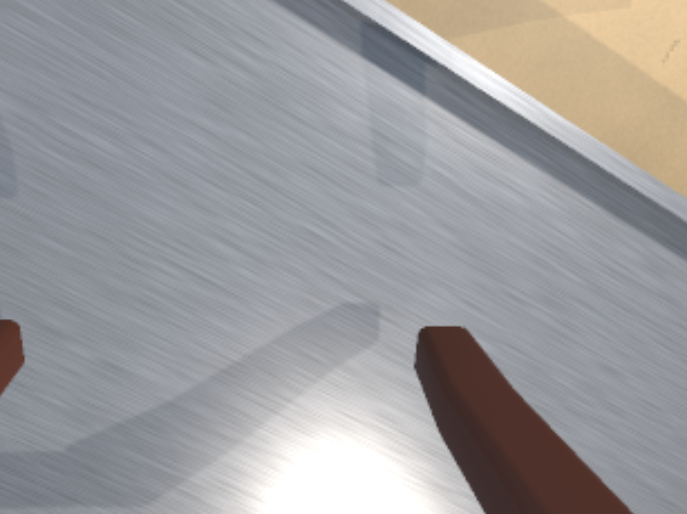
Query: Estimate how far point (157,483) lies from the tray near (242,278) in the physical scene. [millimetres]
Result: Roughly 60 millimetres in a straight line.
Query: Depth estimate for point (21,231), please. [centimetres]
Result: Its depth is about 11.2 centimetres.
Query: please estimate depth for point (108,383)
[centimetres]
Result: That's 12.9 centimetres.
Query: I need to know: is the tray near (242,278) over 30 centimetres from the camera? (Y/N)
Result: N
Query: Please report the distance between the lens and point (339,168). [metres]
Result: 0.117 metres.
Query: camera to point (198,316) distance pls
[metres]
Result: Approximately 0.126 metres.
